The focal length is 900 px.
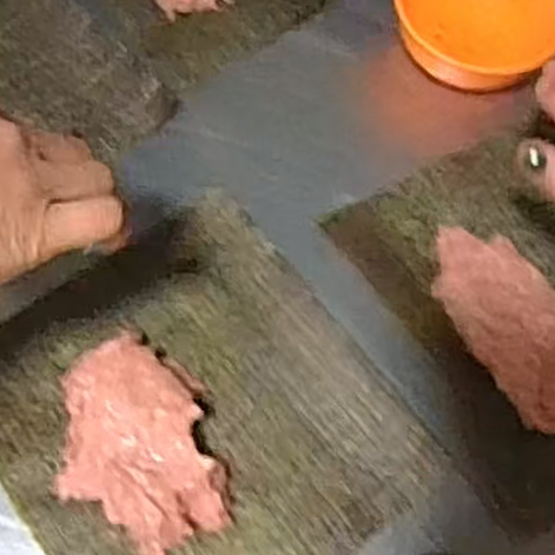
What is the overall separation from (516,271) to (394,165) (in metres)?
0.102

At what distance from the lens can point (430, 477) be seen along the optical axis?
0.467m

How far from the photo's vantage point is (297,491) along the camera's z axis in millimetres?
454

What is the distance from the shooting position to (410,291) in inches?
19.72

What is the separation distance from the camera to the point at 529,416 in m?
0.483

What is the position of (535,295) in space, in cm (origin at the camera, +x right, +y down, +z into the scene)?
(13.7, 0.9, 48.5)

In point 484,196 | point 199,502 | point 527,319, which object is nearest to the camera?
point 199,502

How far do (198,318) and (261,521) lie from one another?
11.1cm

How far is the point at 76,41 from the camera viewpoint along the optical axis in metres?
0.553

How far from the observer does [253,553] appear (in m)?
0.440

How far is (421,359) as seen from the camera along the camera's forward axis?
0.488 meters

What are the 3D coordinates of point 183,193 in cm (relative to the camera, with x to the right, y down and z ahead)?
(-5.4, -4.8, 51.3)

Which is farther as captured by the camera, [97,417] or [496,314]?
[496,314]

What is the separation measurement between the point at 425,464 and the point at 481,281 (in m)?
0.102

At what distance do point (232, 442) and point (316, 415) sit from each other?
0.046 metres

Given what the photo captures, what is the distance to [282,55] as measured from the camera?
1.858ft

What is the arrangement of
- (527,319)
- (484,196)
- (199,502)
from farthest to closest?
(484,196)
(527,319)
(199,502)

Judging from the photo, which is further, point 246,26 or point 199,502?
point 246,26

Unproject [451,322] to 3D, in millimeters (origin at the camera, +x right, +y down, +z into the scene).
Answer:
(94, 24, 493)

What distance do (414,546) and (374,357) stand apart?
97 millimetres

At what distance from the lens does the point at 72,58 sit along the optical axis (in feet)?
1.799

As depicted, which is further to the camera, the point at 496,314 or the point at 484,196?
the point at 484,196

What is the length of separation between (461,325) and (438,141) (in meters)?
0.127
